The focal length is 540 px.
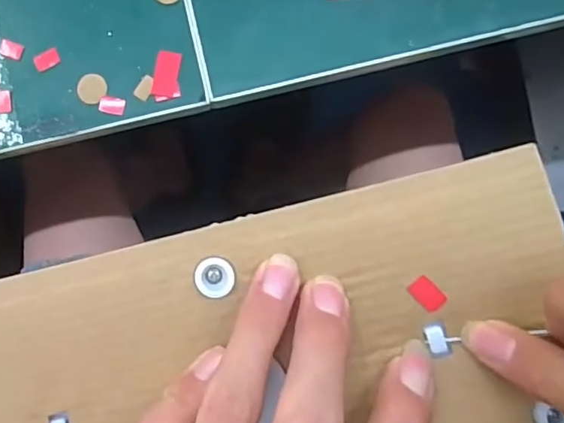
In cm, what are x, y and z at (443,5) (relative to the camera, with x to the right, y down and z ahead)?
(6.5, -8.8, 24.3)

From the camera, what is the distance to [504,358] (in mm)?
182

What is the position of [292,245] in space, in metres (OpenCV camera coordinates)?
(0.001, 0.010, 0.185)

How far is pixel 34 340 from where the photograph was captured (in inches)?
6.67

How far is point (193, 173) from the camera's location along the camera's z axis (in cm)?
90.9

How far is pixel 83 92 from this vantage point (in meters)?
0.224

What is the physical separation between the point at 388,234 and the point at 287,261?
34mm

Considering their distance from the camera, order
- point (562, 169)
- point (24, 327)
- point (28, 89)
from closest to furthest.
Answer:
1. point (24, 327)
2. point (28, 89)
3. point (562, 169)

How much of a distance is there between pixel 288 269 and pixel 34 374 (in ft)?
0.292

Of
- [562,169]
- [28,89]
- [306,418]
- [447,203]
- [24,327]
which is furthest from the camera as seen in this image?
[562,169]

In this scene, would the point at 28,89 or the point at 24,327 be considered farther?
the point at 28,89

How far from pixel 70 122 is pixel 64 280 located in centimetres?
8.8

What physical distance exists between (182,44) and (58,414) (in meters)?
0.155

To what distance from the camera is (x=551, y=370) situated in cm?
17.2

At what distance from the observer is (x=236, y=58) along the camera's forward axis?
235mm

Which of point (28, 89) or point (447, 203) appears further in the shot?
point (28, 89)

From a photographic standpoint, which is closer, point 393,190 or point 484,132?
point 393,190

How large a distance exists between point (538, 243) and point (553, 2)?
4.50 inches

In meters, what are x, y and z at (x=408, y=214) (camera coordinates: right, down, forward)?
(0.038, 0.000, 0.190)

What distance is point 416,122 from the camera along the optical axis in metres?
0.522

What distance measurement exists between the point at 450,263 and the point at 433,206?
1.8 centimetres

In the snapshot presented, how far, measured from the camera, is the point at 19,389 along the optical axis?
0.169 metres

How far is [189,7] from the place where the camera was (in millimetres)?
230
